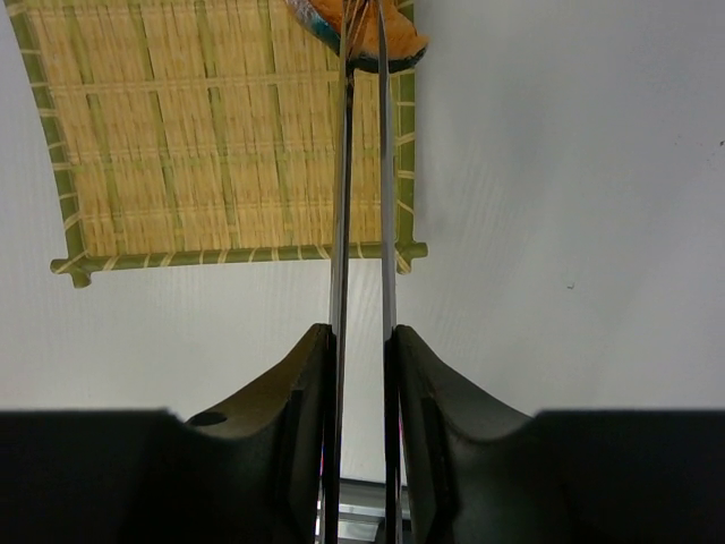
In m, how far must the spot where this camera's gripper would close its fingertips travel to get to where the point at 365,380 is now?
0.180

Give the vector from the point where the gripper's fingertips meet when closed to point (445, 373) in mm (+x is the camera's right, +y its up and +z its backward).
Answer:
(19, -2, 50)

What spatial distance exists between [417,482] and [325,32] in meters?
0.222

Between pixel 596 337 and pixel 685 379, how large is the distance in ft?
0.268

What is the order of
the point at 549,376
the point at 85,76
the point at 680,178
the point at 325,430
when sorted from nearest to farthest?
the point at 325,430, the point at 85,76, the point at 680,178, the point at 549,376

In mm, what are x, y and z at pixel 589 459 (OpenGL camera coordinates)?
(16, -13, -32)

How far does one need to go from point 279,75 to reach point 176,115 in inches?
2.50

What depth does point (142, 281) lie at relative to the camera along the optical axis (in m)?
0.292

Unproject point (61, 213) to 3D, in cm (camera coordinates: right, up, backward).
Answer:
(-19.2, 4.0, -27.5)

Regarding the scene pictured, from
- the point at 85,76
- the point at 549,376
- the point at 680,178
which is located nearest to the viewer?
the point at 85,76

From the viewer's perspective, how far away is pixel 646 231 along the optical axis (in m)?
0.283

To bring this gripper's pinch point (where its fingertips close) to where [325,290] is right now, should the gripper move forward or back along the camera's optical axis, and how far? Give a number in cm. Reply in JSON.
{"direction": "forward", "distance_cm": 14.6}

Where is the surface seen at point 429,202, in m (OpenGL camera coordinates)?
(0.039, 0.046, -0.275)

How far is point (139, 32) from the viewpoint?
0.774 feet

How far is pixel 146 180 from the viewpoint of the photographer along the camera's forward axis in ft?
0.862

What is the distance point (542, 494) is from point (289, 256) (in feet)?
0.822

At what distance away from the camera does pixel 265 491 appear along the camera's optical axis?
0.055m

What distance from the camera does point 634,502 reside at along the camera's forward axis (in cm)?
3.0

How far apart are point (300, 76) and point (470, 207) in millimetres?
126

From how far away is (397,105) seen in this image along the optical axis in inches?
9.75

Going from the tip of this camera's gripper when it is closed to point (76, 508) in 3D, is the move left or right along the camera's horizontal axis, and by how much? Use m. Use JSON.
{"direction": "left", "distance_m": 0.018}

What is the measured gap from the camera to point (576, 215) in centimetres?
27.9

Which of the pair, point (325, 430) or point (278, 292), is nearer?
point (325, 430)

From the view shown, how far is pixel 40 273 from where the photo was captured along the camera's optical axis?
290 millimetres

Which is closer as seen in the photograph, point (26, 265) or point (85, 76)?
point (85, 76)

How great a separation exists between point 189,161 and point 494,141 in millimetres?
181
